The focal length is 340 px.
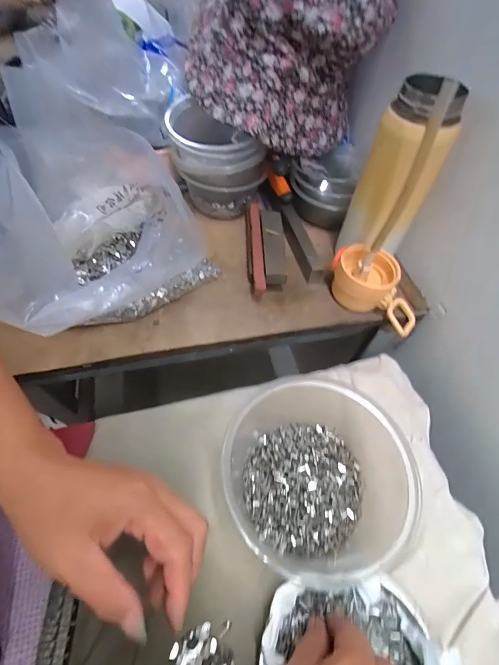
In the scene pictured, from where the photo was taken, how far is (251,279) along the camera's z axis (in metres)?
0.392

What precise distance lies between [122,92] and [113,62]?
4.5 cm

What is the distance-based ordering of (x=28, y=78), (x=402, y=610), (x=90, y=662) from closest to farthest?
(x=90, y=662) < (x=402, y=610) < (x=28, y=78)

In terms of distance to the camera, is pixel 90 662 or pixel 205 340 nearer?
pixel 90 662

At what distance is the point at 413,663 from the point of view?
236mm

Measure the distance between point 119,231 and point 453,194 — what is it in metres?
0.413

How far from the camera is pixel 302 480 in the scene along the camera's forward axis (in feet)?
0.939

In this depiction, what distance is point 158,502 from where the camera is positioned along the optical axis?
20.4cm

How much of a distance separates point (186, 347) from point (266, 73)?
28.6cm

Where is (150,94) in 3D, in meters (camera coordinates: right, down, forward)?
(-0.116, -0.280, 0.402)

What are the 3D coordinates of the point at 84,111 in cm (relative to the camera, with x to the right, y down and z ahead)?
(-17.3, -23.3, 36.0)

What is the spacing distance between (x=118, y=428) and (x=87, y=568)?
14.9 cm

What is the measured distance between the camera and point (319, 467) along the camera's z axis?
0.291m

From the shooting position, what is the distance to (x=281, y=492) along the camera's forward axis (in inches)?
11.27

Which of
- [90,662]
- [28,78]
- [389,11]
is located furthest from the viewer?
[28,78]

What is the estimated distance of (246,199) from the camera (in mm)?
440

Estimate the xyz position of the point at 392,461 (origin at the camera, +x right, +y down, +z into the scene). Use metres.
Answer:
(0.123, 0.111, 0.295)

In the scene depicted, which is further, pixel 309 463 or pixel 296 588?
pixel 309 463

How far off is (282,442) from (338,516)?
0.239ft

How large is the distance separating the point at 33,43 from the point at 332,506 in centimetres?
51.3

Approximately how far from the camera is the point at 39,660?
0.719 ft

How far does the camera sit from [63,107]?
1.198 ft

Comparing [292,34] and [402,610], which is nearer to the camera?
[402,610]
